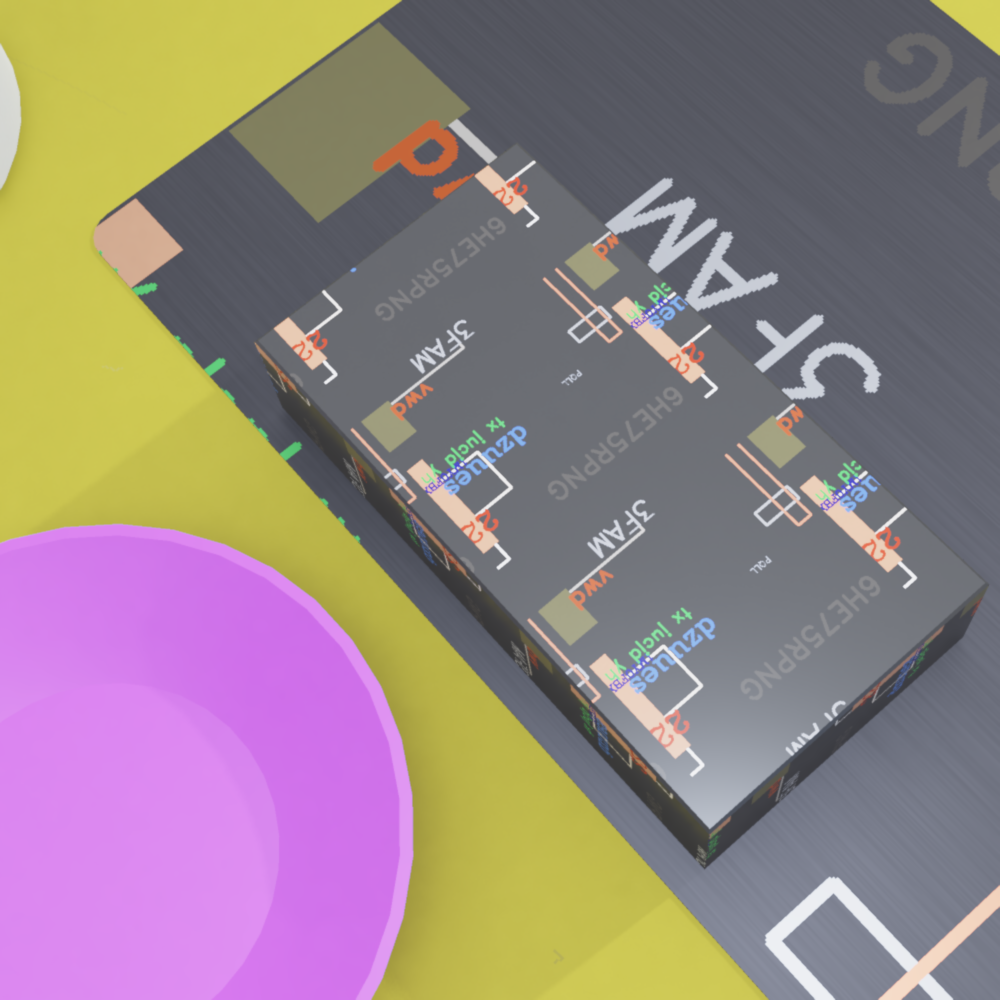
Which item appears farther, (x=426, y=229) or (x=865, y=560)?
(x=426, y=229)

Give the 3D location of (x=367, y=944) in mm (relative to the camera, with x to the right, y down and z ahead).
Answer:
(-30, 100, 398)

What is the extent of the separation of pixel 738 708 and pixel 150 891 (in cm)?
14.9

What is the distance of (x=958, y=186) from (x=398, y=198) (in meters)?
0.157

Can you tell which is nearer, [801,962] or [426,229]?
[801,962]

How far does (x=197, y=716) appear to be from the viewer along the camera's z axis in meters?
0.441

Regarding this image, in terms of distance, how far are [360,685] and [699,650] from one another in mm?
82

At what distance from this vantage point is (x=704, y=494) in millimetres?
416

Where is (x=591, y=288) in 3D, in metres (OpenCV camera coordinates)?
(0.023, -0.053, 0.441)

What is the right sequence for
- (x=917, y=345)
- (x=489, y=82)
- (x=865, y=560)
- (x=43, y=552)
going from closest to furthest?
(x=865, y=560) → (x=43, y=552) → (x=917, y=345) → (x=489, y=82)

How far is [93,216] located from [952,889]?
29.9 cm

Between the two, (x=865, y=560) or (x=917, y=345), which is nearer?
(x=865, y=560)

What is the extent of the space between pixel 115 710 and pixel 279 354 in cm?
9.9

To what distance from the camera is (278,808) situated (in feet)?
1.410

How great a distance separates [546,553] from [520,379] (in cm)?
4.7

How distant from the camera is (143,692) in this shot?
0.445 m

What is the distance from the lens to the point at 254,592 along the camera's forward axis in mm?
434

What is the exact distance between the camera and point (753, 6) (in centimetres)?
51.9

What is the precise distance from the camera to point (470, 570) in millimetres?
413

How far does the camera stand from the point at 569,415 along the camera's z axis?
0.427 meters

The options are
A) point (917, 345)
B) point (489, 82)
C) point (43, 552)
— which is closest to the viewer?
point (43, 552)

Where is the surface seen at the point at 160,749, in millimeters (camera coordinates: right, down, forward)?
(-85, 62, 439)

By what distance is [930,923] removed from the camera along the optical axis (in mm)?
411
